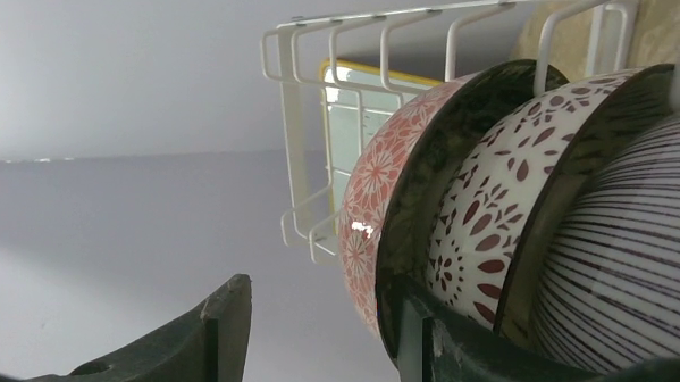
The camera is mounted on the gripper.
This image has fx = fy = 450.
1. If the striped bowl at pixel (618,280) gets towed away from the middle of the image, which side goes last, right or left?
left
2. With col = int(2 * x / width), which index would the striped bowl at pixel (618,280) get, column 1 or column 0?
column 1
